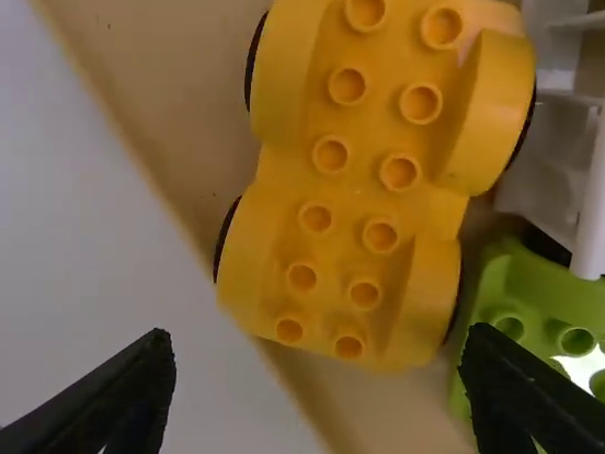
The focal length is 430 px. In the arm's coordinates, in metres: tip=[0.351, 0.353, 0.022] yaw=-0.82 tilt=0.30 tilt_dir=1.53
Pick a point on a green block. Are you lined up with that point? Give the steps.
Green block: pixel (594, 330)
Spot straight below the gripper: (329, 322)
Gap right in the image ≈ 0.061 m
Gap up in the image ≈ 0.004 m
Image right, in the arm's axes = (cos(yaw), sin(yaw)) = (cos(-0.82), sin(-0.82)) = (0.682, -0.731)
Image up, in the arm's axes = (-sin(yaw), cos(yaw)) = (0.731, 0.682)
Move = gap right · image right + gap up · image up = 0.061 · (0.682, -0.731) + 0.004 · (0.731, 0.682) = (0.045, -0.042) m
Goal = tip + move = (0.351, 0.353) + (0.045, -0.042) = (0.396, 0.311) m
Distance to move = √(0.045² + (-0.042)²) = 0.062 m
Lined up (within 0.02 m)? 0.062 ≥ 0.02, so no
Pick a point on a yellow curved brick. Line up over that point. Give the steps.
Yellow curved brick: pixel (391, 83)
Spot straight below the gripper: (329, 322)
Gap right in the image ≈ 0.013 m
Gap up in the image ≈ 0.058 m
Image right, in the arm's axes = (cos(yaw), sin(yaw)) = (cos(-0.82), sin(-0.82)) = (0.682, -0.731)
Image up, in the arm's axes = (-sin(yaw), cos(yaw)) = (0.731, 0.682)
Move = gap right · image right + gap up · image up = 0.013 · (0.682, -0.731) + 0.058 · (0.731, 0.682) = (0.051, 0.030) m
Goal = tip + move = (0.351, 0.353) + (0.051, 0.030) = (0.402, 0.383) m
Distance to move = √(0.051² + 0.030²) = 0.059 m
Lined up before moving (within 0.02 m)? 0.059 ≥ 0.02, so no
